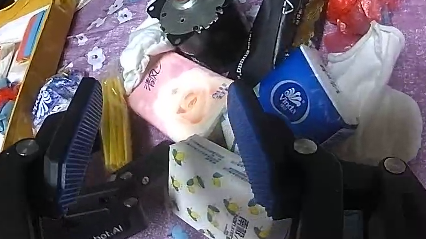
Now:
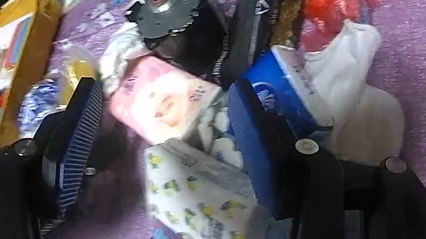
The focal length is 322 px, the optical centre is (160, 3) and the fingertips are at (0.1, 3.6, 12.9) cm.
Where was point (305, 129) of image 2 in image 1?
[331, 128]
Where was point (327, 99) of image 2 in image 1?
[352, 98]
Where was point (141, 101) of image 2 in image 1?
[163, 97]
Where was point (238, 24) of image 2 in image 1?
[263, 24]
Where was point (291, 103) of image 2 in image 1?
[318, 101]
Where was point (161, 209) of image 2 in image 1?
[181, 206]
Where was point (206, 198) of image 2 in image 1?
[231, 195]
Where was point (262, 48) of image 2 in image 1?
[286, 47]
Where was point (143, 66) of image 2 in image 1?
[165, 62]
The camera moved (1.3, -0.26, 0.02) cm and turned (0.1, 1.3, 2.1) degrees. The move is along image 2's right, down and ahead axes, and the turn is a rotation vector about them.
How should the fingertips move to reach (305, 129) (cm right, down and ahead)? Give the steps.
In image 1: (331, 128)
Lens distortion: too large to triangulate
Estimated depth ≈ 12.8 cm
Right of the camera ≈ 6.6 cm
Down from the camera ≈ 5.8 cm
From the fingertips = (right, down, depth) - fingertips = (6.6, 5.8, 12.8) - (0.1, 3.6, 12.9) = (6.5, 2.2, -0.1) cm
Is that point where the fingertips would close? no
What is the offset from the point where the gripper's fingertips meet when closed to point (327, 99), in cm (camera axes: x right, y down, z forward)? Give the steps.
In image 1: (352, 98)
Lens distortion: too large to triangulate
Estimated depth ≈ 13.8 cm
Right of the camera ≈ 8.2 cm
Down from the camera ≈ 4.7 cm
From the fingertips = (right, down, depth) - fingertips = (8.2, 4.7, 13.8) - (0.1, 3.6, 12.9) = (8.1, 1.1, 0.9) cm
Is that point where the fingertips would close? no
